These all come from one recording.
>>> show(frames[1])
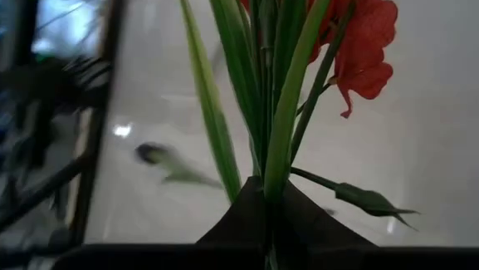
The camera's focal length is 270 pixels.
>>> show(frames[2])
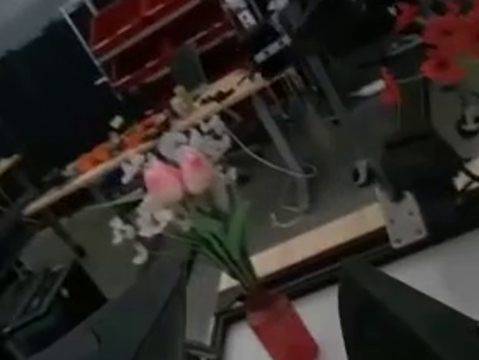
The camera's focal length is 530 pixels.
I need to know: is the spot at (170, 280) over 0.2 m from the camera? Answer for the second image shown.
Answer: no
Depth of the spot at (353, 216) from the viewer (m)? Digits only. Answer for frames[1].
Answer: 0.223
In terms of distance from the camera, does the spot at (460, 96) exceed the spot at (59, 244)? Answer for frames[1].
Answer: no
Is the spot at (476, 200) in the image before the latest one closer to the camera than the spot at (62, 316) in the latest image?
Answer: yes
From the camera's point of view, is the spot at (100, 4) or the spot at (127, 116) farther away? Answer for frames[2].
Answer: spot at (100, 4)
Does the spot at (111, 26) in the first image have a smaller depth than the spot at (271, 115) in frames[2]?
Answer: yes
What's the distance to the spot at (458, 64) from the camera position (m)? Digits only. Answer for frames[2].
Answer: 0.458
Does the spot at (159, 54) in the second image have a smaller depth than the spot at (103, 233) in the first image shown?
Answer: no
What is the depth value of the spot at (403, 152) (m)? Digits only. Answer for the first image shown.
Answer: 0.203
